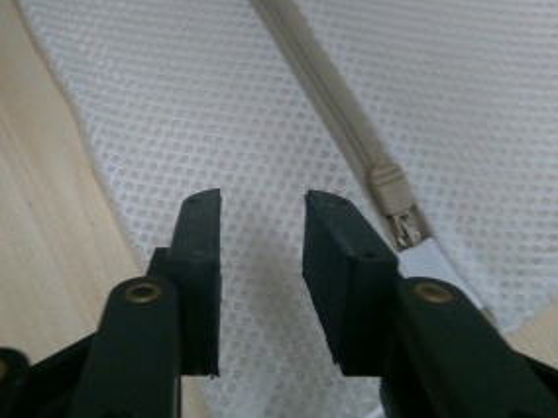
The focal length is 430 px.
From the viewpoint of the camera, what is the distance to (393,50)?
15.3 centimetres

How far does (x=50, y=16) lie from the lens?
14.8 centimetres

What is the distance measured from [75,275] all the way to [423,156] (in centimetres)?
12.1

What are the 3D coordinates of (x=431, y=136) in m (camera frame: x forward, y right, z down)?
(0.148, 0.050, -0.024)

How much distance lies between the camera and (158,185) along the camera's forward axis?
0.140 meters

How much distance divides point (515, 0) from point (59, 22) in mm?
164

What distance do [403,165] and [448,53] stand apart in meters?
0.044

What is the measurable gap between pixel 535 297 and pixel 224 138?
11.0 cm

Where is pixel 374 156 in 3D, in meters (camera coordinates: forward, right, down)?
(0.146, 0.031, -0.018)

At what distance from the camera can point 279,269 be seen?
138mm

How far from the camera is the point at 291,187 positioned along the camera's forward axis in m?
0.142

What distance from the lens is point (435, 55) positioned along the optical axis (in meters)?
0.153

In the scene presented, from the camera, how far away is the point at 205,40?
149 millimetres

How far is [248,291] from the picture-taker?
137 mm

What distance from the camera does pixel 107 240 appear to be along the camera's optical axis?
13.6 cm

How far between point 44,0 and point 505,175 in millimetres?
175

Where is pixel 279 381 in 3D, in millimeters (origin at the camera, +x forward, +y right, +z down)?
(132, 0, 53)
